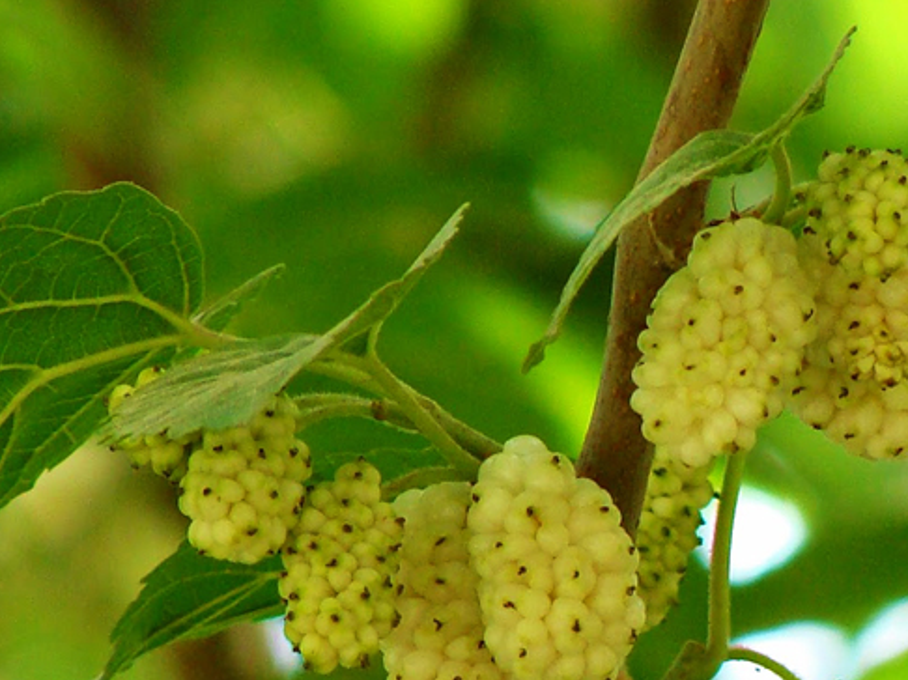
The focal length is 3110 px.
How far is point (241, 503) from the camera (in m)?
0.25
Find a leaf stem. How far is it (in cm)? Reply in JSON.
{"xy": [722, 561], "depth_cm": 26.9}
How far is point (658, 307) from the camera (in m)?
0.25
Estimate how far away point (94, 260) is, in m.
0.26
